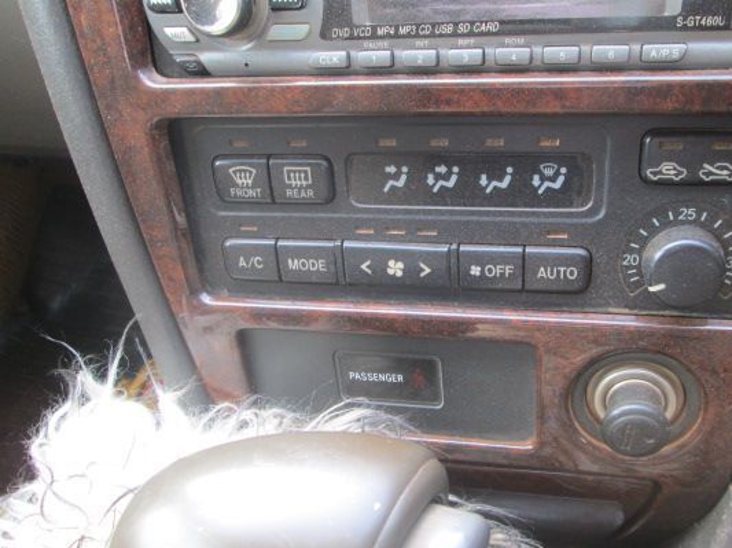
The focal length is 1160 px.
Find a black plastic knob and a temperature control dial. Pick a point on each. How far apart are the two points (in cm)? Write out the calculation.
Black plastic knob: pixel (684, 267), depth ≈ 30.9 cm
Temperature control dial: pixel (683, 256), depth ≈ 30.9 cm
Difference across the image ≈ 0.3 cm
Depth difference = 30.9 − 30.9 = 0.0 cm
Straight-line distance = √(difference across the image² + depth difference²) = √(0.3² + 0.0²) = 0.3 cm
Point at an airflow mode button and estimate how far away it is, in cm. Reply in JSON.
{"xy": [308, 261], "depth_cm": 34.3}
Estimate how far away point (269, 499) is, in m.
0.266
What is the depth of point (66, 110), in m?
0.337
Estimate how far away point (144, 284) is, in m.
0.365
